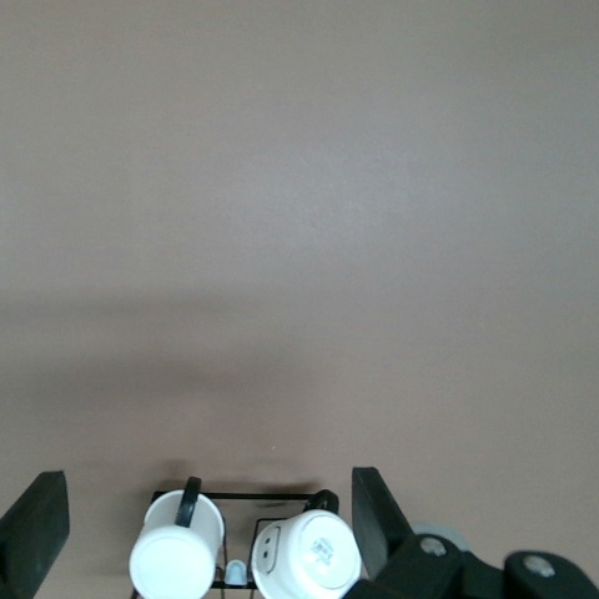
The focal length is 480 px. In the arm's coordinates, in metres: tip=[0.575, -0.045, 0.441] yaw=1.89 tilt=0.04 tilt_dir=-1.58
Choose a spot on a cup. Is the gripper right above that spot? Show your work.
Cup: pixel (174, 554)
Spot straight below the gripper: (244, 313)
Gap right in the image ≈ -0.071 m
Gap up in the image ≈ -0.225 m
Image right, in the arm's axes = (cos(yaw), sin(yaw)) = (cos(1.89), sin(1.89)) = (-0.314, 0.949)
Image up, in the arm's axes = (-sin(yaw), cos(yaw)) = (-0.949, -0.314)
Move = gap right × image right + gap up × image up = -0.071 × (-0.314, 0.949) + (-0.225) × (-0.949, -0.314) = (0.236, 0.003) m
Goal = tip + move = (0.575, -0.045) + (0.236, 0.003) = (0.811, -0.042) m
Distance to move = √(0.236² + 0.003²) = 0.236 m
Lined up (within 0.02 m)? 0.236 ≥ 0.02, so no
